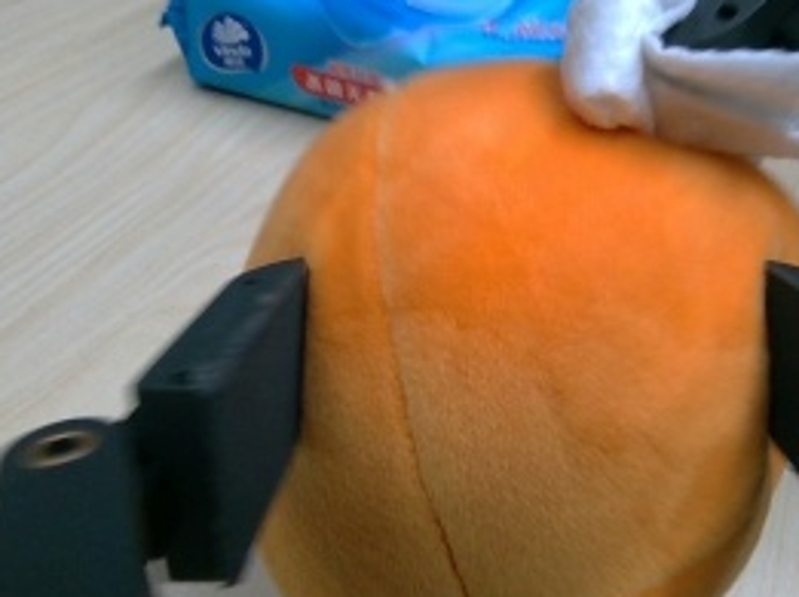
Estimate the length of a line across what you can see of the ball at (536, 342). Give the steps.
True size ≈ 5.9 cm
Endpoints: (310, 342), (763, 342)
Size in pixels = 763 - 310 = 453 px
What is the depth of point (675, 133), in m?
0.100
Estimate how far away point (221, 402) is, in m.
0.064
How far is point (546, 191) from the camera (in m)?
0.086
